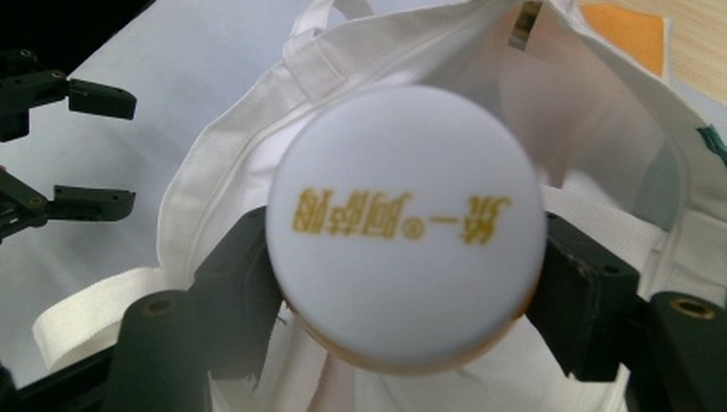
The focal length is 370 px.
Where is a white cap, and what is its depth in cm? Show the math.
Pixel: (407, 215)
Edge pixels: (371, 90), (440, 366)
Size in pixels = sqrt((440 - 371)^2 + (366 - 90)^2) = 284 px
Actual size: about 5.8 cm
Depth = focal length * actual size / size in pixels = 370 * 5.8 / 284 = 7.6 cm
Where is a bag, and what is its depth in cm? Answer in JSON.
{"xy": [624, 150], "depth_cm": 17.1}
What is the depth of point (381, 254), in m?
0.07
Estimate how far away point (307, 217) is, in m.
0.08
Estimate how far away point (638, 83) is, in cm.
12.9
